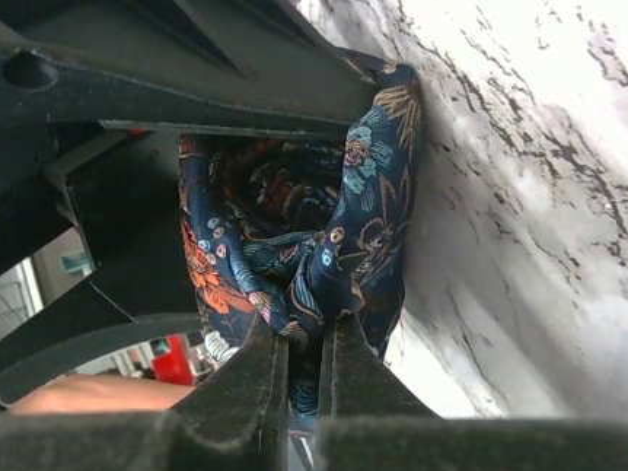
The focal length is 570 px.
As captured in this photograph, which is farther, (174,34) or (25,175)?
(25,175)

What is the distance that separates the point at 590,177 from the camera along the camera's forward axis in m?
0.096

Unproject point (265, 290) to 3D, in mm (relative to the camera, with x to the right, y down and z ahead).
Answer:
(-10, 12, 124)

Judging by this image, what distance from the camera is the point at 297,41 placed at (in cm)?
14.0

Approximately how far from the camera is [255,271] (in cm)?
12.8

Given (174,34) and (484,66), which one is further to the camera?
(174,34)

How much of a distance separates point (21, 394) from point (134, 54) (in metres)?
0.123

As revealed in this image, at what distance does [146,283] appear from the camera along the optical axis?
7.70 inches

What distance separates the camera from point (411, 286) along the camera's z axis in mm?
176

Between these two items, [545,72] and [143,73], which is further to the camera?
[143,73]

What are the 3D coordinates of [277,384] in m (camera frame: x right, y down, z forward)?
(-0.006, 0.024, 0.092)

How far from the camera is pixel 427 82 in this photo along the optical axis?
13.1 cm

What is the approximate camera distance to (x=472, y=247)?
0.137m

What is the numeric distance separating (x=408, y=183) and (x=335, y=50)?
3.8 cm

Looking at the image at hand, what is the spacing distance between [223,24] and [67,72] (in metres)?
0.042

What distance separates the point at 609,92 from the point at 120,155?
145 millimetres

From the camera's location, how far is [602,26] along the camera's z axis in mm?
84

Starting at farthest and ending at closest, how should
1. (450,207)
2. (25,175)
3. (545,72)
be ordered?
(25,175) → (450,207) → (545,72)

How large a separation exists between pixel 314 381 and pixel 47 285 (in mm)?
2364

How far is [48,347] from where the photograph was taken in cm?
18.2

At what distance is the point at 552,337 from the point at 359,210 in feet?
0.163

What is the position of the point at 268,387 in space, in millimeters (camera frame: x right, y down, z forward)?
(-7, 24, 90)

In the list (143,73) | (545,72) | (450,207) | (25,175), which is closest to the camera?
(545,72)
